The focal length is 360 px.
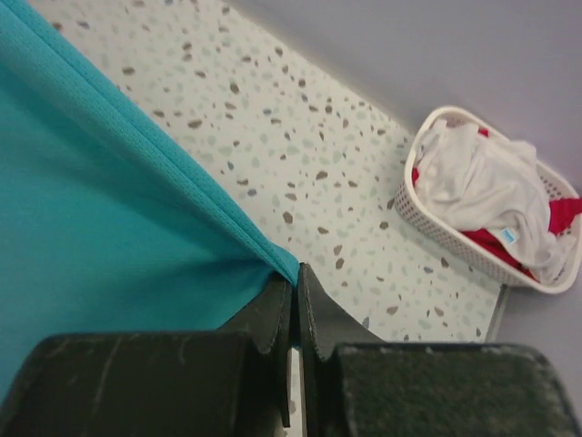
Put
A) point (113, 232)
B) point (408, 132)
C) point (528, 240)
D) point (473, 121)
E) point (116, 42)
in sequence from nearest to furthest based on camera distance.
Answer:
point (113, 232)
point (528, 240)
point (116, 42)
point (473, 121)
point (408, 132)

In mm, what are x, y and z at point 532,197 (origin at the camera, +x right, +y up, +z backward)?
(379, 44, -572)

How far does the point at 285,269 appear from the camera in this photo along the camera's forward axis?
0.412 feet

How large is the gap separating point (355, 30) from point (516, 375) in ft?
2.307

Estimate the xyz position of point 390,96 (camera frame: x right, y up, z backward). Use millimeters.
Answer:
(182, 252, -702)

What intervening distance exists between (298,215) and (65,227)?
0.460 metres

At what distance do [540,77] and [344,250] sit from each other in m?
0.404

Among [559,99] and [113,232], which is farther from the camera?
[559,99]

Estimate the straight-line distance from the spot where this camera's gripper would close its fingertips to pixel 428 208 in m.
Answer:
0.476

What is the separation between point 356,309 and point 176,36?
1.856ft

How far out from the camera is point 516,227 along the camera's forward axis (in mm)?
549

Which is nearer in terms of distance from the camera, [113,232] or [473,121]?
[113,232]

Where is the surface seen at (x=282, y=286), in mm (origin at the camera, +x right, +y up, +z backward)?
(-5, -19, -109)

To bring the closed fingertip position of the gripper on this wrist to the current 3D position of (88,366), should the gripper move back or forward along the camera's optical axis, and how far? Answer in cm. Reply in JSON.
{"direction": "back", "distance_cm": 11.8}

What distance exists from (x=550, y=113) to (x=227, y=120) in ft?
1.752

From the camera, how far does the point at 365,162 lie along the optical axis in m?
0.660

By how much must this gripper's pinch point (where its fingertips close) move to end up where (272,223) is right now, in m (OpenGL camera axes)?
(-0.040, 0.019, -0.428)

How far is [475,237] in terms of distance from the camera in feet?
1.879

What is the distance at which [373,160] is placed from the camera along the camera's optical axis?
2.184 ft

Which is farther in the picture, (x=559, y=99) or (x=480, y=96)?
(x=480, y=96)

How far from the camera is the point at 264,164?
0.604 metres

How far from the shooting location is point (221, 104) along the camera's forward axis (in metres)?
0.615

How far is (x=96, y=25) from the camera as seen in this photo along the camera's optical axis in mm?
594

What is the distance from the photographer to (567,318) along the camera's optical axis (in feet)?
1.841

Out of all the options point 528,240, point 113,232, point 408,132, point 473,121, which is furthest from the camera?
point 408,132

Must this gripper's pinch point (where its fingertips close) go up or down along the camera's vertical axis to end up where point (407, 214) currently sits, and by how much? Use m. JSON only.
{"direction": "up", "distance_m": 0.035}

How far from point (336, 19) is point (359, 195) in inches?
12.41
